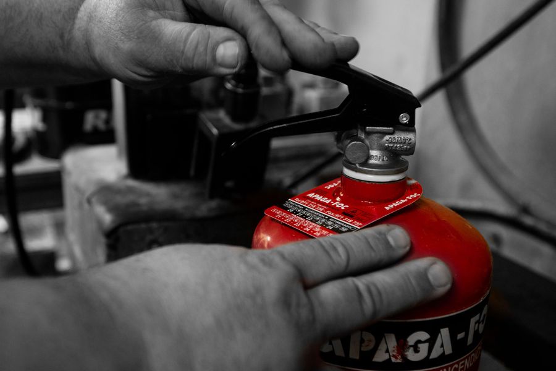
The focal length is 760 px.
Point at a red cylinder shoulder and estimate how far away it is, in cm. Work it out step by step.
Location: (425, 242)
Edge pixels: (260, 221), (492, 264)
Span in the image = √((492 - 260)² + (264 - 221)²) = 236 px
True span ≈ 13.4 cm
Distance = focal length · true span / span in the image = 760 · 13.4 / 236 = 43.2 cm
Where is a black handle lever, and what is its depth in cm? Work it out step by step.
Location: (351, 110)
Edge pixels: (225, 153), (410, 92)
Span in the image = √((410 - 225)² + (153 - 92)²) = 195 px
True span ≈ 11.5 cm
Distance = focal length · true span / span in the image = 760 · 11.5 / 195 = 44.8 cm
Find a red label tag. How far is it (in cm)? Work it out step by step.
Location: (335, 211)
Edge pixels: (265, 214), (420, 196)
Span in the image = √((420 - 265)² + (214 - 196)²) = 156 px
True span ≈ 9.2 cm
Distance = focal length · true span / span in the image = 760 · 9.2 / 156 = 44.8 cm
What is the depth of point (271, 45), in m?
0.459
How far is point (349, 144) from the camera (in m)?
0.447
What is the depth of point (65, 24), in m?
0.575
